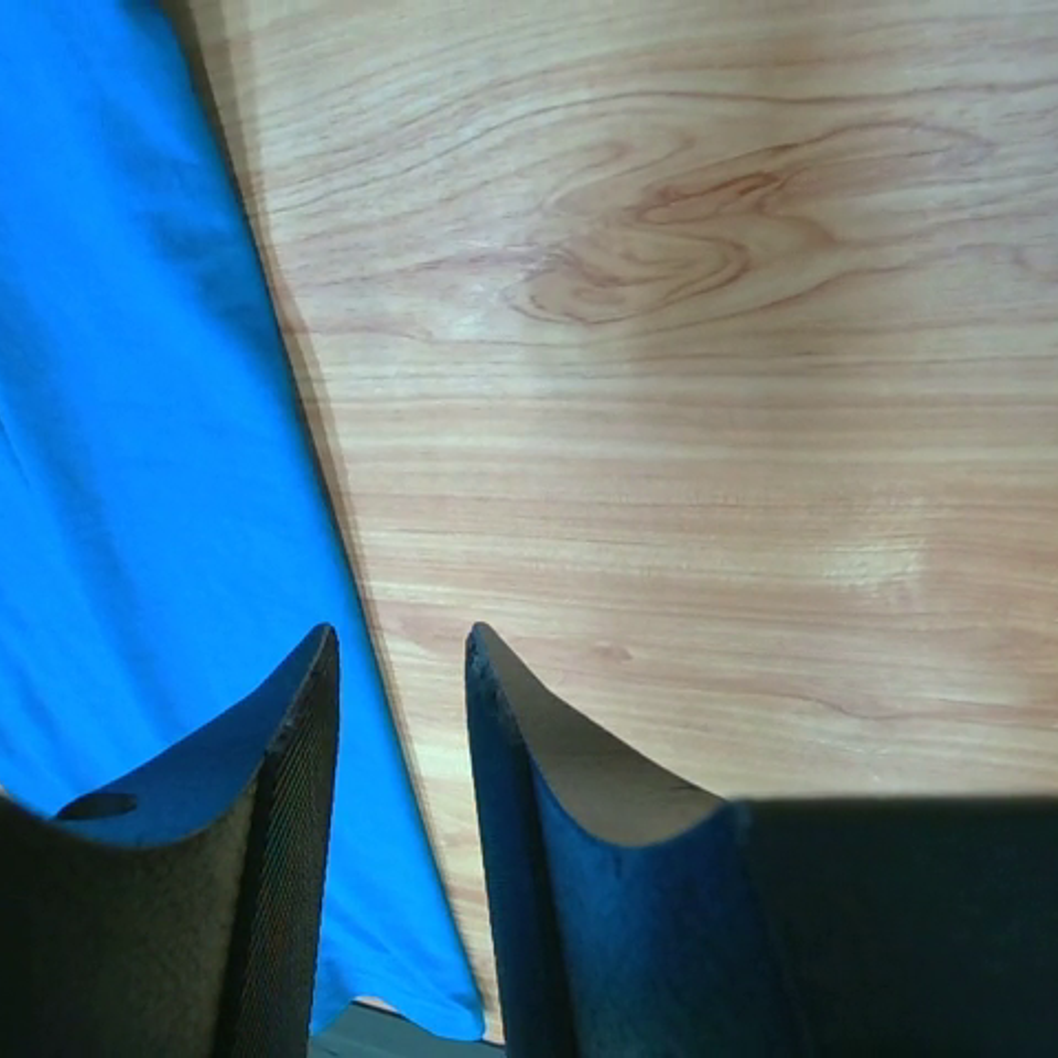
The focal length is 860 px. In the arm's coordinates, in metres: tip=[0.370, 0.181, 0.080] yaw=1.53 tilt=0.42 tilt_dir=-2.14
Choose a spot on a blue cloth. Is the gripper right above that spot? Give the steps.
Blue cloth: pixel (1, 362)
Where the gripper would land: (505, 457)
Error right in the picture ≈ -0.132 m
Error up in the picture ≈ 0.007 m
Picture right, in the arm's axes = (cos(yaw), sin(yaw)) = (cos(1.53), sin(1.53)) = (0.041, 0.999)
Picture up, in the arm's axes = (-sin(yaw), cos(yaw)) = (-0.999, 0.041)
Move = error right × picture right + error up × picture up = -0.132 × (0.041, 0.999) + 0.007 × (-0.999, 0.041) = (-0.012, -0.132) m
New position = tip + move = (0.370, 0.181) + (-0.012, -0.132) = (0.358, 0.049) m
Distance to move = √((-0.012)² + (-0.132)²) = 0.133 m
Lined up (within 0.02 m)? 0.133 ≥ 0.02, so no
